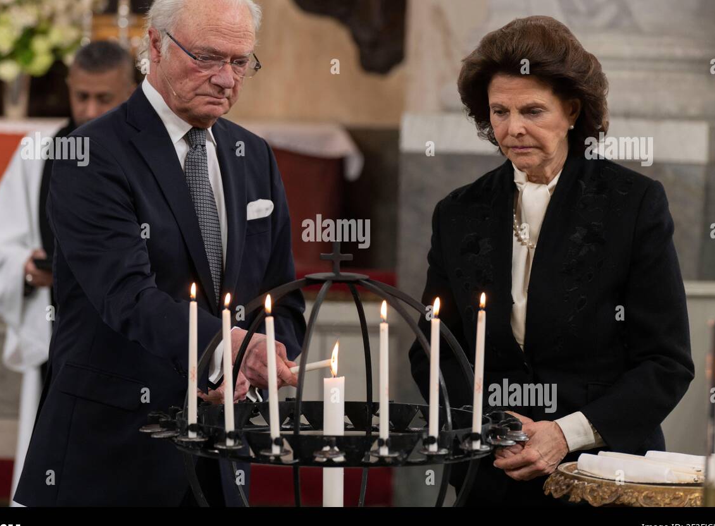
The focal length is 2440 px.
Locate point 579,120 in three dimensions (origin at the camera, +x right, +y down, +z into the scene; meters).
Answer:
(0.50, -0.32, 5.47)

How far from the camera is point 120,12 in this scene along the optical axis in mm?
15767

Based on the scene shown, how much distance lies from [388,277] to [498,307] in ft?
18.6

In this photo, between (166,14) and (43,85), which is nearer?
(166,14)

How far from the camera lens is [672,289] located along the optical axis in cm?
512

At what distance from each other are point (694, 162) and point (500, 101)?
3.96m

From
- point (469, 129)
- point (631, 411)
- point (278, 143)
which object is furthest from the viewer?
point (278, 143)

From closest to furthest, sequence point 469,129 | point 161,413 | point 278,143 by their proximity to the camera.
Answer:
1. point 161,413
2. point 469,129
3. point 278,143

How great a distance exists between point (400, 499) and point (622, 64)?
6.87 feet

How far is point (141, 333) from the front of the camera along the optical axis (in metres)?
4.80

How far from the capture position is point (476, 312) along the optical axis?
5.31 metres

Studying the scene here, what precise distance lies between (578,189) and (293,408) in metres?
1.00

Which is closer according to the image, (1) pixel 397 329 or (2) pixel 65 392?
(2) pixel 65 392

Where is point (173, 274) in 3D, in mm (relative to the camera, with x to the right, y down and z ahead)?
(-395, 24, 5223)

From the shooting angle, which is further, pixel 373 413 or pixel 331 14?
pixel 331 14

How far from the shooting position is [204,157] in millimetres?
5485

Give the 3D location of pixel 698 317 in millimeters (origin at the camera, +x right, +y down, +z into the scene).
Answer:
(1237, 196, 8847)

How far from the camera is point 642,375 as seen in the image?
507 centimetres

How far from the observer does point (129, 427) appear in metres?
5.37

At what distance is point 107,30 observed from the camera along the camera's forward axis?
53.3 ft

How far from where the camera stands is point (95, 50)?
31.4 feet

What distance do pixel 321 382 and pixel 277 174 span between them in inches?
187

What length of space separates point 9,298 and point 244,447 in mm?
6322
